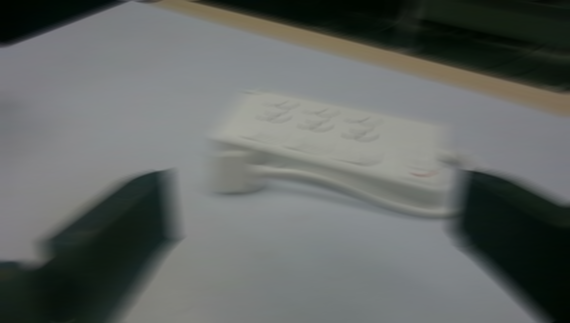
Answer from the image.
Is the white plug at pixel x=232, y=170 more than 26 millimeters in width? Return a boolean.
true

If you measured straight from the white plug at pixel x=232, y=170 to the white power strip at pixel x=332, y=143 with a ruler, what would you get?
96 millimeters

